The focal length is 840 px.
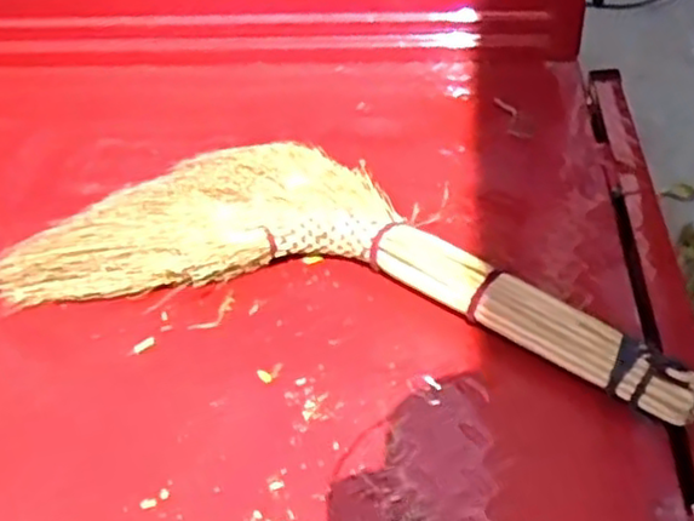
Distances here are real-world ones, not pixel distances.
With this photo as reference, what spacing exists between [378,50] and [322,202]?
346 mm

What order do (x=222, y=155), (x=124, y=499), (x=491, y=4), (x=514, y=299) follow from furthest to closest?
(x=491, y=4), (x=222, y=155), (x=514, y=299), (x=124, y=499)

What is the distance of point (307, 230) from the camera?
83.0cm

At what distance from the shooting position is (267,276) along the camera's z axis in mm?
840

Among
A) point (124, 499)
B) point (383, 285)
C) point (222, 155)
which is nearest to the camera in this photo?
point (124, 499)

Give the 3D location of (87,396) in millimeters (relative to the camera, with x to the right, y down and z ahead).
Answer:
(-231, 121, 755)

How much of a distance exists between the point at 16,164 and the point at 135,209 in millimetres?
263

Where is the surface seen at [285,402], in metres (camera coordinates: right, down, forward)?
(-0.054, 0.124, 0.732)

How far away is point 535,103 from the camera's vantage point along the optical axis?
41.76 inches

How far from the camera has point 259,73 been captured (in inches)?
45.64

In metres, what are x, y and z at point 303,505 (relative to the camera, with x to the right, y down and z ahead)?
(-0.034, 0.192, 0.657)

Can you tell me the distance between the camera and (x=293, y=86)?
44.69 inches

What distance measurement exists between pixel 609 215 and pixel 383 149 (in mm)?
300

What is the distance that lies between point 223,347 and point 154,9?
22.61 inches

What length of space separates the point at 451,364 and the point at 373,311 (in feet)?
0.320

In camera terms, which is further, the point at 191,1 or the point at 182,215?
the point at 191,1

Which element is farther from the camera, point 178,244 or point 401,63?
point 401,63

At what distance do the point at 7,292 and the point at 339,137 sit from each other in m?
0.445

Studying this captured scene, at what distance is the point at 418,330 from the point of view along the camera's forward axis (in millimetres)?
780

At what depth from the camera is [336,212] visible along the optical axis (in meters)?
0.843

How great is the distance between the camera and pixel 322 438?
702 millimetres

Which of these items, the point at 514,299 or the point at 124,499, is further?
the point at 514,299

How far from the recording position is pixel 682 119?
1.888 metres
